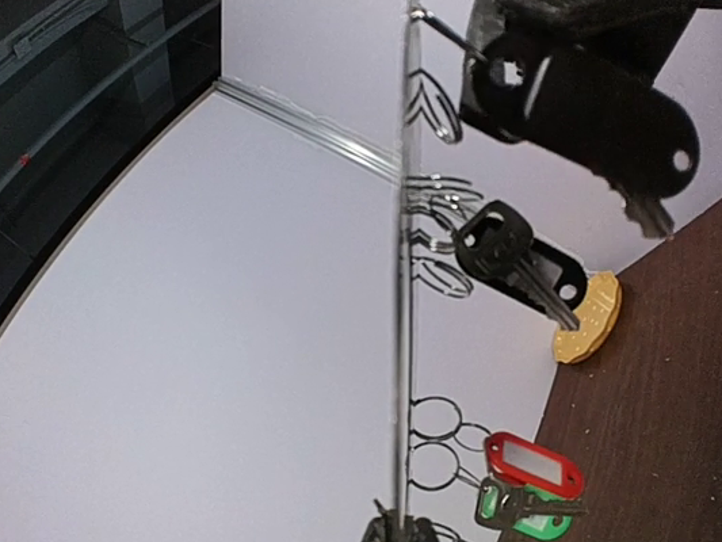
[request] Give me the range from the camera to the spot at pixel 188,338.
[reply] 719mm
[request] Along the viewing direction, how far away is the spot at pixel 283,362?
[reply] 736mm
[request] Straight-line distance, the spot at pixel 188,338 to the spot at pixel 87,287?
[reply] 219mm
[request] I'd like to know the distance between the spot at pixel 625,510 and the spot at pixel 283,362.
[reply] 554mm
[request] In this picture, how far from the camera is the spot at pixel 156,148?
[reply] 871mm
